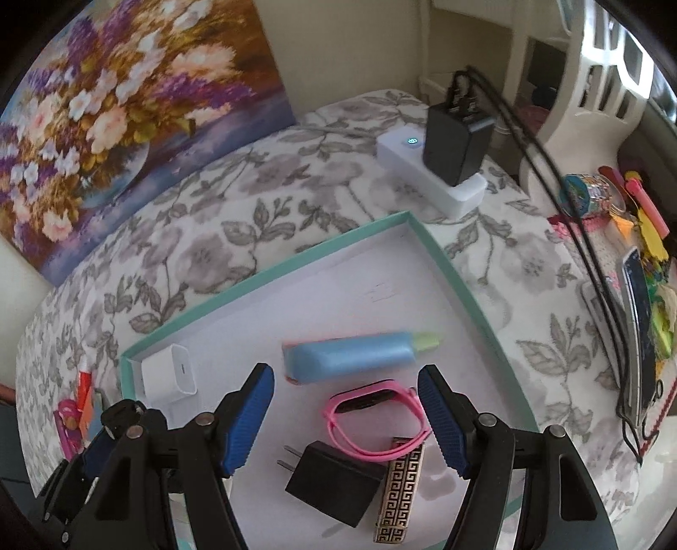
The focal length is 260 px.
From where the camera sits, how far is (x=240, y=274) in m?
0.219

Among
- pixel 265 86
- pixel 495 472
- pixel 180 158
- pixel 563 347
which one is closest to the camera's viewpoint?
pixel 495 472

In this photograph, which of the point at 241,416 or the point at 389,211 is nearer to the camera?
the point at 241,416

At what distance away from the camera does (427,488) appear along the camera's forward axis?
0.136 meters

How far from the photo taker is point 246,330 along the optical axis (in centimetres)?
19.5

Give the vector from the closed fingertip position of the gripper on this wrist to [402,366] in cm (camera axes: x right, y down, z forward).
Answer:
(4.0, 1.1, 4.2)

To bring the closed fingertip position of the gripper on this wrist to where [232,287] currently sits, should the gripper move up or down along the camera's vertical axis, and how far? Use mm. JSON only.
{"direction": "up", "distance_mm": 44}

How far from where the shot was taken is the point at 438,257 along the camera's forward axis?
17.5 cm

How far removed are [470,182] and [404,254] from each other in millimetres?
94

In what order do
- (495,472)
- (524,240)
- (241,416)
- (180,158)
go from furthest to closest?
(180,158), (524,240), (241,416), (495,472)

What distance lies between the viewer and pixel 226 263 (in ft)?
0.741

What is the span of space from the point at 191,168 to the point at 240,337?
274mm

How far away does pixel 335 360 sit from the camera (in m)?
0.158

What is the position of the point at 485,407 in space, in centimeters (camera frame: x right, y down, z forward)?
(10.0, 7.7, 15.1)

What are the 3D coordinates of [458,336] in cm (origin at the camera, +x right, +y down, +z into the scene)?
(8.3, 2.8, 17.4)

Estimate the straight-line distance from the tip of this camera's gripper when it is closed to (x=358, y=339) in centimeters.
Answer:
4.1

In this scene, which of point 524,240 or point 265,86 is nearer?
point 524,240

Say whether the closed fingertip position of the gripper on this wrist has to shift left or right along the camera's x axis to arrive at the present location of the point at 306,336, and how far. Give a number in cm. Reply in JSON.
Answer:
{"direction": "left", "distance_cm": 2.8}

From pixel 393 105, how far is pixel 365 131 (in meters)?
0.090

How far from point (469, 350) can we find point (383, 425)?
0.262ft

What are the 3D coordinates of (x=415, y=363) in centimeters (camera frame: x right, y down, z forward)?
(5.0, 4.5, 17.1)

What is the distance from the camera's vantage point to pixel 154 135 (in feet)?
0.744

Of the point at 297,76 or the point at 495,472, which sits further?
the point at 297,76

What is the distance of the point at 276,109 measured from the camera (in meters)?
0.274

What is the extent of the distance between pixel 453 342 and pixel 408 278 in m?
0.059

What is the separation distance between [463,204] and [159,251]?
12.90 inches

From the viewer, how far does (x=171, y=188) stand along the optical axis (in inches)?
11.72
